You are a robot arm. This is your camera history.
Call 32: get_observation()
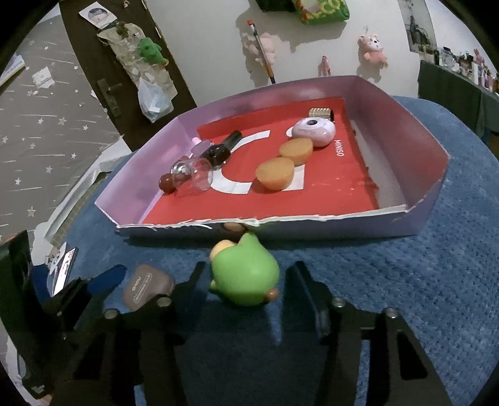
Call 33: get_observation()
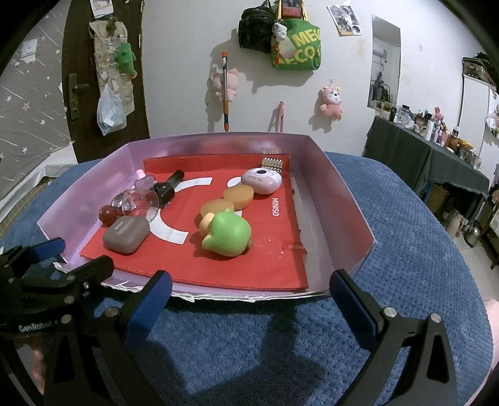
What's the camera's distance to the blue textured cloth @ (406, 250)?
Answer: 17.7 cm
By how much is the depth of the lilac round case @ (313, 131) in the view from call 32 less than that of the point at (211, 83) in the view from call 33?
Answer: 92.0 cm
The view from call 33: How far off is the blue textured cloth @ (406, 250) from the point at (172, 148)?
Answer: 37.6 cm
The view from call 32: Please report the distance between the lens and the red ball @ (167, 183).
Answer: 23.8 cm
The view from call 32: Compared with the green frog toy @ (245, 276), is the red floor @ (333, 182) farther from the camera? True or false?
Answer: True
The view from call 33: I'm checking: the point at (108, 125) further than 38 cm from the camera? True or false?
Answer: True
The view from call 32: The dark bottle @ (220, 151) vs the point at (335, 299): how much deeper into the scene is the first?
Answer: 16.4 cm
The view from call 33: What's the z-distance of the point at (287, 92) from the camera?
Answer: 113.5 cm
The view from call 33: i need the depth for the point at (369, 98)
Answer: 106.3 cm
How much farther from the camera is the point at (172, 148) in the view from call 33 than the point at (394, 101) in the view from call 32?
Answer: 18.2 cm
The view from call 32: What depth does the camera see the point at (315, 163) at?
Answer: 18.8 cm
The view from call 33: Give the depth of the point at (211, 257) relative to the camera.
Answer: 17.6 cm
